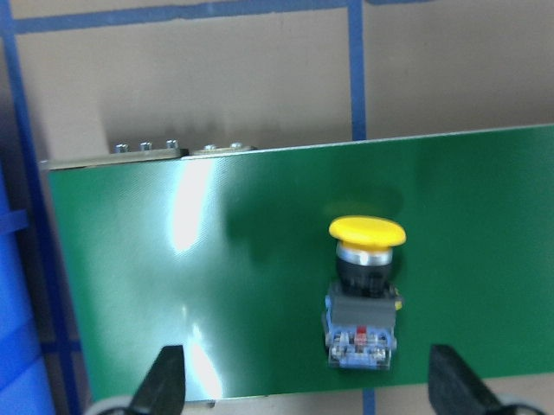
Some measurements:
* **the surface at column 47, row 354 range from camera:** 32 cm
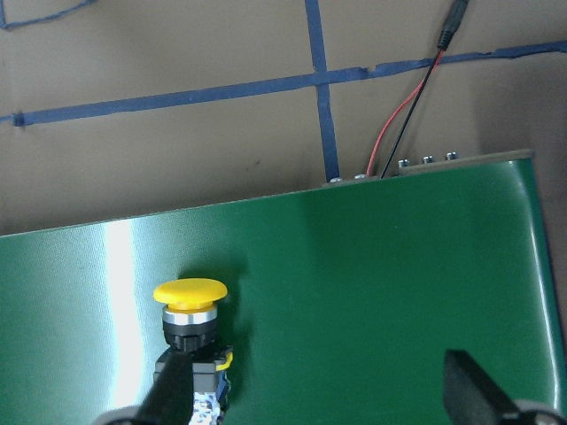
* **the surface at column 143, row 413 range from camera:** 11 cm
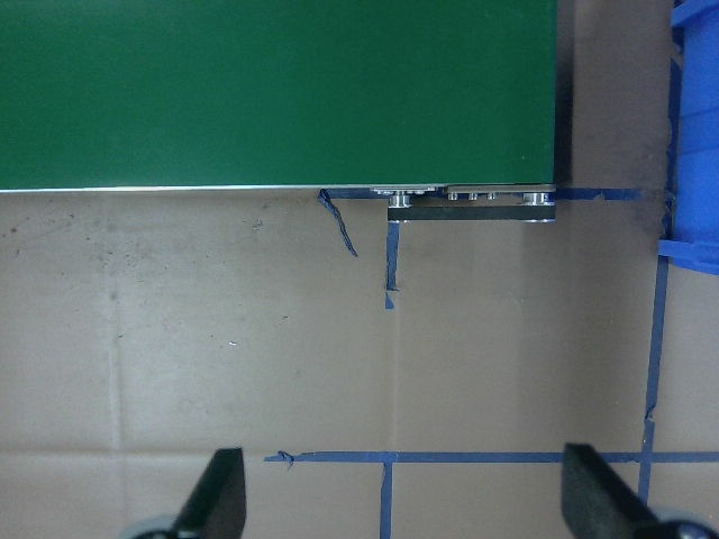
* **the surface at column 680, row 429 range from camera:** 47 cm
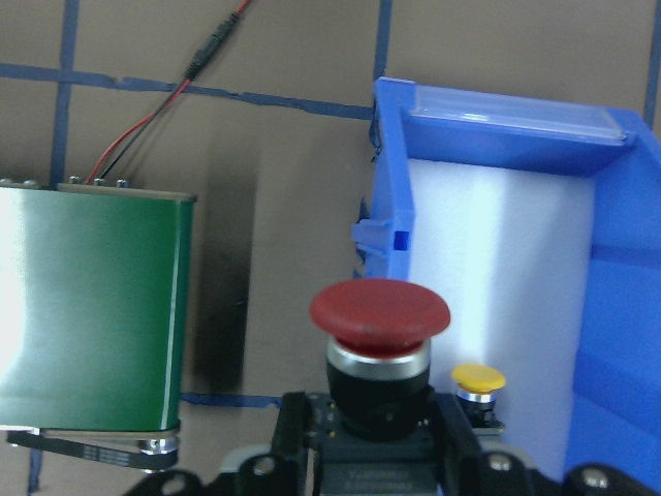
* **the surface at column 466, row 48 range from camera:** 38 cm
